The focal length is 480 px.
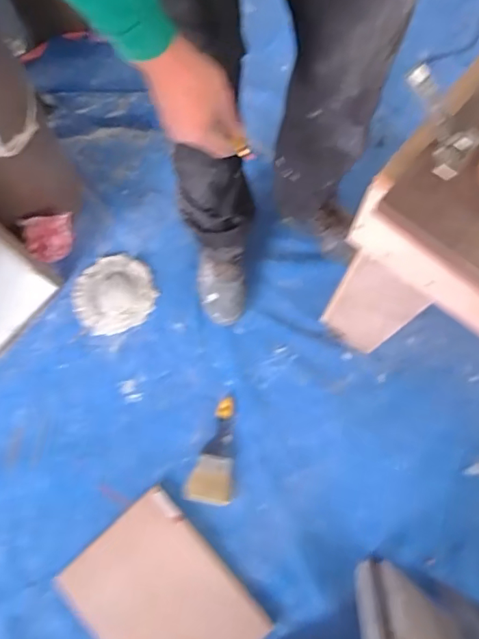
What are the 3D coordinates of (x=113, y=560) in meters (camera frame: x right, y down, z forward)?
(-0.254, 0.488, 0.968)

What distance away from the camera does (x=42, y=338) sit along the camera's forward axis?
1.141 metres

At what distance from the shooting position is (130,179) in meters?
1.262

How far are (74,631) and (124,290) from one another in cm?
72.5

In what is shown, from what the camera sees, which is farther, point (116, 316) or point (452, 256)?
point (116, 316)

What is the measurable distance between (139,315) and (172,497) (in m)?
0.425

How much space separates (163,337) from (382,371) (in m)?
0.516

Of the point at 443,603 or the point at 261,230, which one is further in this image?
the point at 261,230

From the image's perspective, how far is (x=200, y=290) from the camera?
1.137 metres

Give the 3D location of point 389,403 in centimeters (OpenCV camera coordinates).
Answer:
(34.5, 19.2, 109.8)

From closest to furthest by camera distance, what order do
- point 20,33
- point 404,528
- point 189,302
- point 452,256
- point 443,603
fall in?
point 452,256 < point 443,603 < point 404,528 < point 189,302 < point 20,33

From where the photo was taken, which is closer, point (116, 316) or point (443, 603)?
point (443, 603)

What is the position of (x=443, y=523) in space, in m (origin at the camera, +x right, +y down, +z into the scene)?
(0.427, 0.427, 1.000)

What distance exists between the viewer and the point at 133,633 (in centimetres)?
88.8

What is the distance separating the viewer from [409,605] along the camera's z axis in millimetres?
824

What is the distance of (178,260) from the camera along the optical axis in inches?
46.32

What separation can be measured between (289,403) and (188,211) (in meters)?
0.490

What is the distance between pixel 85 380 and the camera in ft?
3.712

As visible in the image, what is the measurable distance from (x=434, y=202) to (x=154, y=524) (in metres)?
0.840

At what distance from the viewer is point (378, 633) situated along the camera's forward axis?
0.744 m

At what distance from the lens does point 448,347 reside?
3.653ft

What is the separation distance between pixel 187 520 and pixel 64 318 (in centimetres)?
54.9

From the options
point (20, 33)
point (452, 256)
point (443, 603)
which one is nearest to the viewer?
point (452, 256)
